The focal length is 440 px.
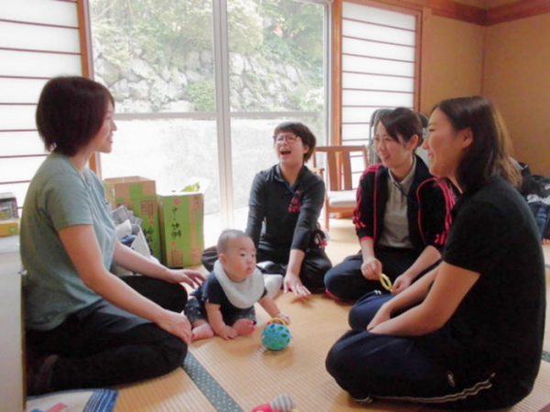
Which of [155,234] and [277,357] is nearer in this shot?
[277,357]

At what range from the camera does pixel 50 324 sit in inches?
55.8

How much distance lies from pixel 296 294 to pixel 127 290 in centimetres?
106

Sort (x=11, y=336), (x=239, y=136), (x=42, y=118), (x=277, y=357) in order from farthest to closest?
1. (x=239, y=136)
2. (x=277, y=357)
3. (x=42, y=118)
4. (x=11, y=336)

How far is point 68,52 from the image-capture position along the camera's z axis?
2797 millimetres

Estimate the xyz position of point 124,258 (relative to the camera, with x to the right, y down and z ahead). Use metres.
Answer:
(-0.62, 0.22, 1.80)

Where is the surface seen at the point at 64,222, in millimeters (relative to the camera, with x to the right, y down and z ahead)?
(-627, 51, 1303)

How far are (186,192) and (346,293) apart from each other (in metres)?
1.29

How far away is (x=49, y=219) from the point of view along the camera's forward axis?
136 centimetres

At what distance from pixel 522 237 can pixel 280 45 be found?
124 inches

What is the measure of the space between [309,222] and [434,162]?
1.17 metres

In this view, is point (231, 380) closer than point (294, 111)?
Yes

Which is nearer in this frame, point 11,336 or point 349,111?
point 11,336

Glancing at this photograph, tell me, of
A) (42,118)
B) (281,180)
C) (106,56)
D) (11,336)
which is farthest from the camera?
(106,56)

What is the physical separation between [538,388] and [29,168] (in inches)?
115

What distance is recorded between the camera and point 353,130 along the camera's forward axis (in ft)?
14.1

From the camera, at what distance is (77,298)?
1.44 m

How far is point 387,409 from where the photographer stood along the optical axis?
1.35 m

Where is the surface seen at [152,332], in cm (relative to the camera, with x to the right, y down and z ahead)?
(-42, 43, 150)

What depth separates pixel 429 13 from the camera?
452 cm

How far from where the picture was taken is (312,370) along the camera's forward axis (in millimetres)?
1588

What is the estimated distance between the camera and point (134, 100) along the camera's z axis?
3.20 metres

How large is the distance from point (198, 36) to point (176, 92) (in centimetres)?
46
